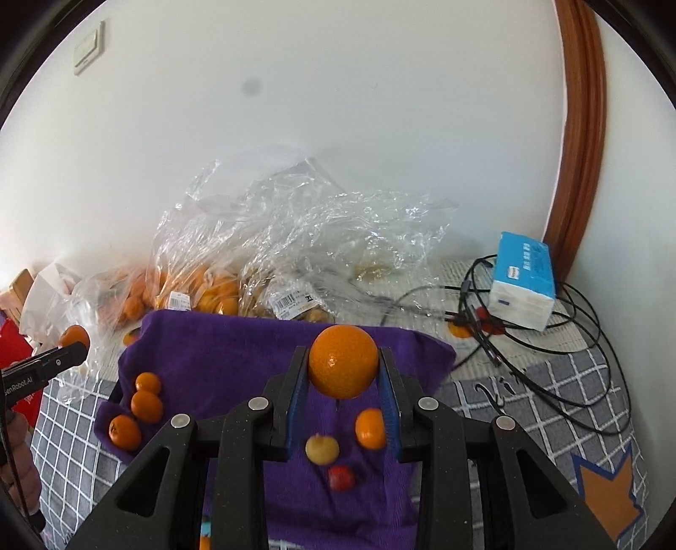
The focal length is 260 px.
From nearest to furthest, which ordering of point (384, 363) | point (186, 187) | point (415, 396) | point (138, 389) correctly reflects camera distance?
point (415, 396) < point (384, 363) < point (138, 389) < point (186, 187)

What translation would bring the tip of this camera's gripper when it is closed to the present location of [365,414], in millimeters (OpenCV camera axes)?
(18, 67, 68)

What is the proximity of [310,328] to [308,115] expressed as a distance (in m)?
0.259

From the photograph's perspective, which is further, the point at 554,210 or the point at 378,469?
the point at 554,210

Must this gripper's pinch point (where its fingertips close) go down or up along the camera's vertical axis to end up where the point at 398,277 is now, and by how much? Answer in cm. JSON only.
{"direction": "up", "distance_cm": 5.0}

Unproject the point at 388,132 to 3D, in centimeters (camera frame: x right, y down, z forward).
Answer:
(6.0, -20.1, 29.1)

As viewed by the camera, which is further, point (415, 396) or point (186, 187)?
point (186, 187)

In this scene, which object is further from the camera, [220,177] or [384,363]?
[220,177]

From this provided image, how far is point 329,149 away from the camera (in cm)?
30.5

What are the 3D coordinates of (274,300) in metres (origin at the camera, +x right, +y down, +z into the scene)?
(-0.079, 0.014, 0.298)

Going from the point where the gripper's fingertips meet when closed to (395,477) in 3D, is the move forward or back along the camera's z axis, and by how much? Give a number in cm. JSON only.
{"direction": "forward", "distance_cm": 2.4}

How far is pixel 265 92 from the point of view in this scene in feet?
0.822

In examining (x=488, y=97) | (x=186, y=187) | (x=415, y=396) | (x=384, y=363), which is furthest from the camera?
(x=186, y=187)

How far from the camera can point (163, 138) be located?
0.268 meters

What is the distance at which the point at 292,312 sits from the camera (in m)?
0.293

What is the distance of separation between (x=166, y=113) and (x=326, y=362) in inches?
15.68

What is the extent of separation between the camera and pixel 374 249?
319mm

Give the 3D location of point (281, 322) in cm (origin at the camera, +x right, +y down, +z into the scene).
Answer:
(-6.6, 3.6, 27.2)

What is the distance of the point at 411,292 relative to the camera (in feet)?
1.060

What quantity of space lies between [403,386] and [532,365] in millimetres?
253

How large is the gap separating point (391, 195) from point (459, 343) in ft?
0.601

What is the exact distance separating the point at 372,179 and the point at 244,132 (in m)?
0.186

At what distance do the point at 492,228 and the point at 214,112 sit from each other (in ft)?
1.496

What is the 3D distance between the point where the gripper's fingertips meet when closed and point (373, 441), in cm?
10.4

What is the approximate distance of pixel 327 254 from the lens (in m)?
0.323

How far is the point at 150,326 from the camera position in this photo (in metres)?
0.279

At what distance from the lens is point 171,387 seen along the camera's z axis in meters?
0.244
